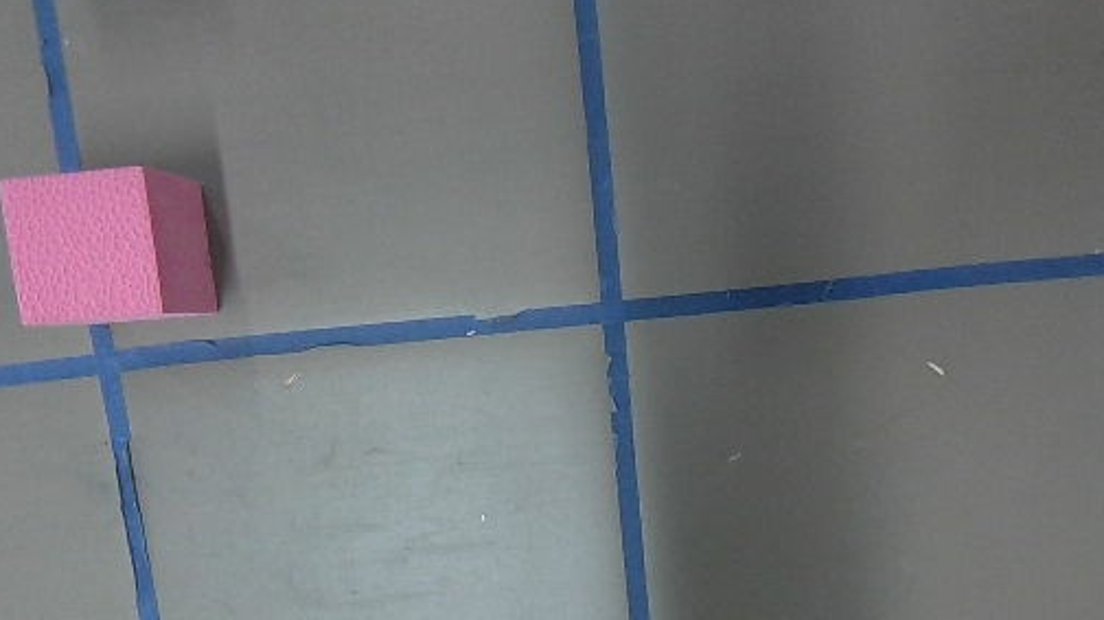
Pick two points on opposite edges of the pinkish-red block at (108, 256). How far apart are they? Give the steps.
Physical size ≈ 6.0 cm
Edges: (100, 169), (115, 320)
Size in pixels = sqrt((115 - 100)^2 + (320 - 169)^2) = 152 px
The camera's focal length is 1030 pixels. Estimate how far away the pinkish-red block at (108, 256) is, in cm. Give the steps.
Depth = focal length * physical size / size in pixels = 1030 * 6.0 / 152 = 40.7 cm
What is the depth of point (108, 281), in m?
0.415
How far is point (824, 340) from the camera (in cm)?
47.3
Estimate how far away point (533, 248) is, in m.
0.468
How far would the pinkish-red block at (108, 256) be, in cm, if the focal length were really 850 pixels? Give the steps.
Depth = focal length * physical size / size in pixels = 850 * 6.0 / 152 = 33.6 cm
